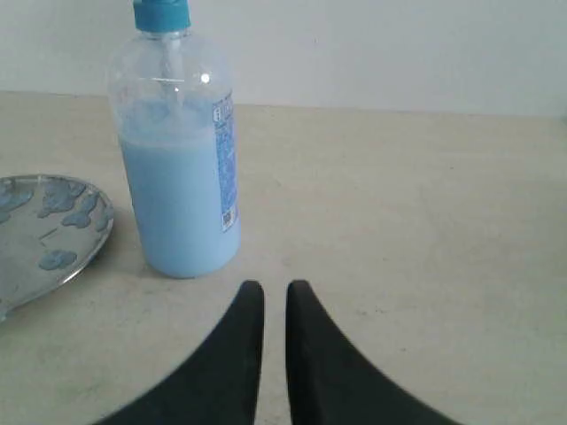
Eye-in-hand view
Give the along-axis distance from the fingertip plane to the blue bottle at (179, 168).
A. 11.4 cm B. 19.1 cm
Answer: B. 19.1 cm
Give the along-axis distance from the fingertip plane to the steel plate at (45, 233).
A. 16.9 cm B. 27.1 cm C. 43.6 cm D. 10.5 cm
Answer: B. 27.1 cm
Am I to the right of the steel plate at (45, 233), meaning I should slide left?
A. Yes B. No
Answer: A. Yes
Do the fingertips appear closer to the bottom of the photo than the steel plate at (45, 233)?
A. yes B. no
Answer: A. yes
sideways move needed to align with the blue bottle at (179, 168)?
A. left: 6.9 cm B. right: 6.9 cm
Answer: A. left: 6.9 cm
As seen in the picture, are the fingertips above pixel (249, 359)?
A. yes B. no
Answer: A. yes
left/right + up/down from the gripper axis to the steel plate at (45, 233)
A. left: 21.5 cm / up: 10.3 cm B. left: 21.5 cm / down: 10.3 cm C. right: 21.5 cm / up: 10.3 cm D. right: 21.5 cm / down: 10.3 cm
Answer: B. left: 21.5 cm / down: 10.3 cm
